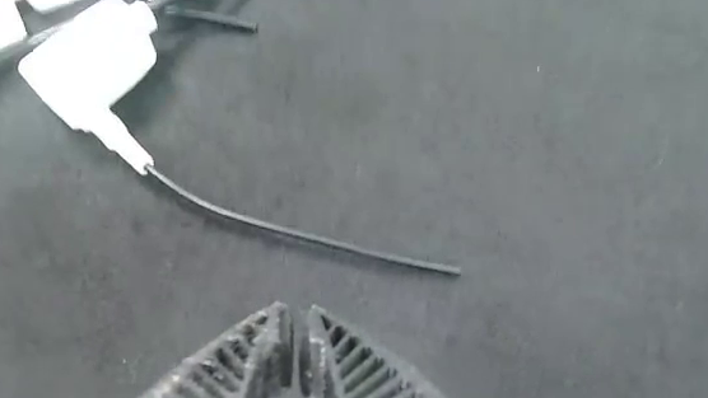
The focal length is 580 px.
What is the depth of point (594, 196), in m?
0.23
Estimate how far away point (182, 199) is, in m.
0.23
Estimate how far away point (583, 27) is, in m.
0.25
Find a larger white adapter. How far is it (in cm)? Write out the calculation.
Pixel: (88, 65)
Endpoints: (72, 127), (153, 46)
Span in pixels = sqrt((153 - 72)^2 + (127 - 46)^2) = 115 px
Actual span: about 4.7 cm
Distance from the camera = focal length * actual span / span in pixels = 580 * 4.7 / 115 = 23.7 cm
